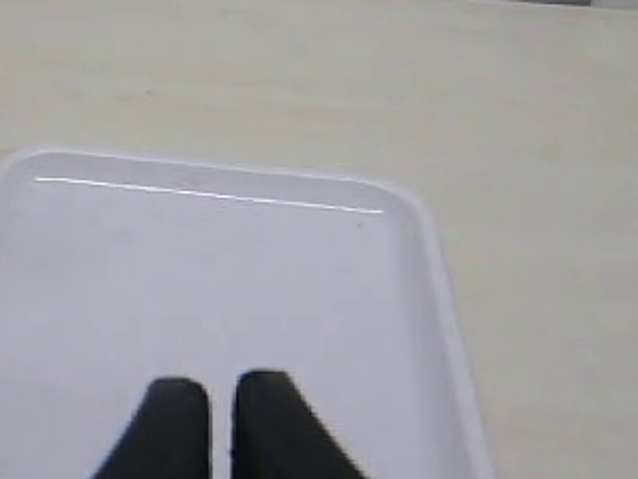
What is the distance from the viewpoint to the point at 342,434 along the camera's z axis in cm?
38.1

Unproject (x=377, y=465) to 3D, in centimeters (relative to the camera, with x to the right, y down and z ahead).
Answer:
(1.9, 7.7, 37.3)

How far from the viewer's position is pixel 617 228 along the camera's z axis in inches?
20.50

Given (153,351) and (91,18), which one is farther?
(91,18)

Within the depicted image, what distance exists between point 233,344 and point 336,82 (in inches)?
9.31

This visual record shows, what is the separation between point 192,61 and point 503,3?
0.248 meters

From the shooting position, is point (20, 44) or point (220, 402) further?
point (20, 44)

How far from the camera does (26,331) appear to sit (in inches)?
15.51

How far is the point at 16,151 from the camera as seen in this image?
0.476 meters

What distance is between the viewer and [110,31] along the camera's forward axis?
616 mm

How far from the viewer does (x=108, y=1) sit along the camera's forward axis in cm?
64.9

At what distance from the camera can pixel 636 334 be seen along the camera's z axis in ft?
1.504

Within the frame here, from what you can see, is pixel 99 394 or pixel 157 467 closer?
pixel 157 467

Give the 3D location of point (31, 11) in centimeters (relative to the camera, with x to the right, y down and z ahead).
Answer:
(-17.3, -13.7, 61.9)

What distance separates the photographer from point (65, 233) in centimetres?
44.8

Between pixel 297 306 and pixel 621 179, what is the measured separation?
8.36 inches

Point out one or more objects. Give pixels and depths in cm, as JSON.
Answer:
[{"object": "tray", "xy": [207, 269], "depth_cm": 44.4}]

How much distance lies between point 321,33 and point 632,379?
1.017 ft
